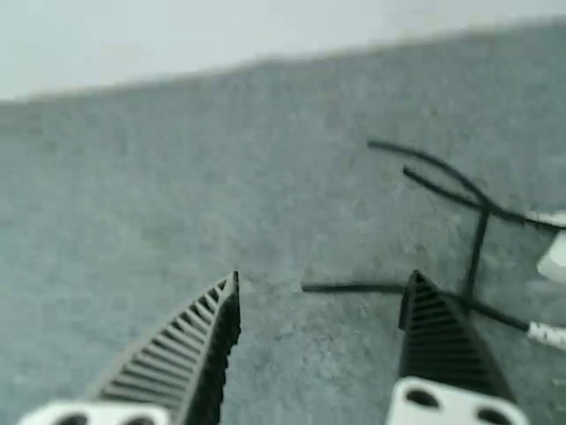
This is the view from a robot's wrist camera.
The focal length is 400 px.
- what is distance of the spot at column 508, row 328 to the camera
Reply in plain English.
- The distance from the camera to the spot at column 508, row 328 is 219 mm.
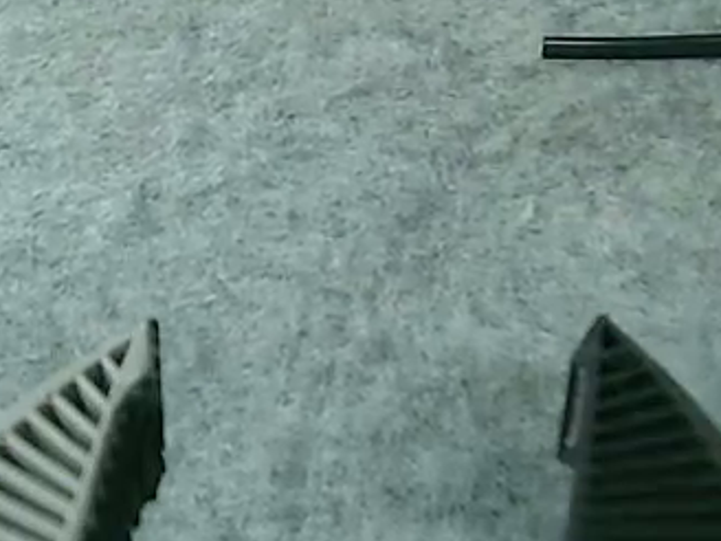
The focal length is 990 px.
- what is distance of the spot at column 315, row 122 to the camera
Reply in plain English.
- The distance from the camera to the spot at column 315, row 122 is 241 mm.
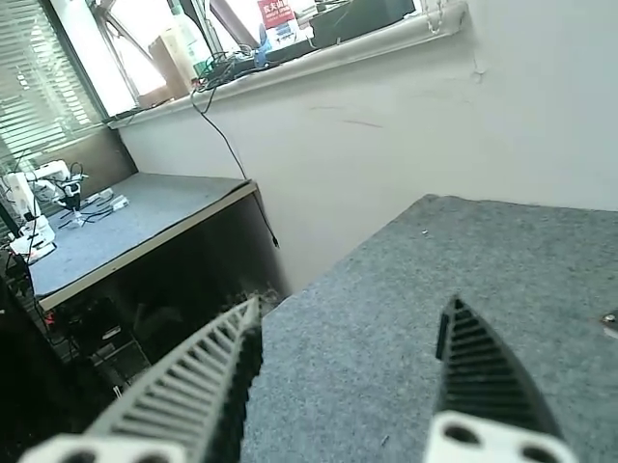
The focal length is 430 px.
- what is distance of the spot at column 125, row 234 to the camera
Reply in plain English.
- The distance from the camera to the spot at column 125, row 234 is 1260 mm.
